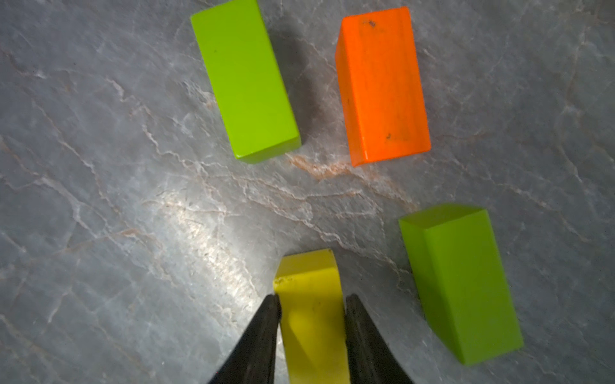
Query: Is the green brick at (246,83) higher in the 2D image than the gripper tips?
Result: yes
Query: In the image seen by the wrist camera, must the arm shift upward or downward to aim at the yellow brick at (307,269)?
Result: up
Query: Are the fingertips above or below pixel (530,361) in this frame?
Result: above
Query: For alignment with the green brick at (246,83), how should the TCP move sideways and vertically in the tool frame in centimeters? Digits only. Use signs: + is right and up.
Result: [-2.7, 8.4]
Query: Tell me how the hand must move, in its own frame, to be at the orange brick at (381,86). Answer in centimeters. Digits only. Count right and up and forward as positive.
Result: [3.1, 8.2, 3.9]
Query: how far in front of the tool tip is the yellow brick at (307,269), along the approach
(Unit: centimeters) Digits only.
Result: 0.7
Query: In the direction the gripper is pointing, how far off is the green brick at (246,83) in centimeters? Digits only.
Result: 3.8
